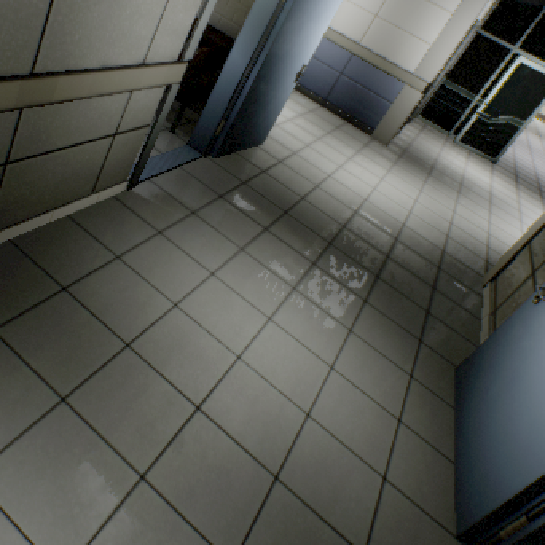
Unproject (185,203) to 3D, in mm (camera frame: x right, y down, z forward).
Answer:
(-737, -591, 4170)

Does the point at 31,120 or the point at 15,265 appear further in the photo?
the point at 15,265

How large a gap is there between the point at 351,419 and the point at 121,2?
2.72 meters

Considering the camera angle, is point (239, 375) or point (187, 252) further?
point (187, 252)

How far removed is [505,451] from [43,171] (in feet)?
9.66

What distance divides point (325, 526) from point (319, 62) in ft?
23.6

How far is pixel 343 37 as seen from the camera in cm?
783

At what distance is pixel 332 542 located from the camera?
268cm

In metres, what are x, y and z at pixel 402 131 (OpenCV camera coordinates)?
(2.36, -2.68, 9.65)

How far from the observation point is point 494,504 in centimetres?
293

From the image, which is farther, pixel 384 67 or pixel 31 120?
pixel 384 67

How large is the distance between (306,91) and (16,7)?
279 inches

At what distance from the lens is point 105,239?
3343 mm

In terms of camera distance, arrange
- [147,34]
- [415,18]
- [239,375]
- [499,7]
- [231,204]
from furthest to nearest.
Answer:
[499,7], [415,18], [231,204], [239,375], [147,34]

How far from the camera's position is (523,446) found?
2983 mm

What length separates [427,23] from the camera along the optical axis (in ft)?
24.4

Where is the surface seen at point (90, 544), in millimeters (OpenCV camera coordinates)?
(-719, 1027, 2078)

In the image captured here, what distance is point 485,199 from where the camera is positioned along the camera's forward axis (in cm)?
857

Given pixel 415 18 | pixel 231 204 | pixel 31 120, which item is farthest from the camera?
pixel 415 18

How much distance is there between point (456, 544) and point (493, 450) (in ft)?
1.70

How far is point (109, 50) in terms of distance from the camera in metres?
2.54

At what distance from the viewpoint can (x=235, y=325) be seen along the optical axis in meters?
3.40

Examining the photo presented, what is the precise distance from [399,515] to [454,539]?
0.33 metres
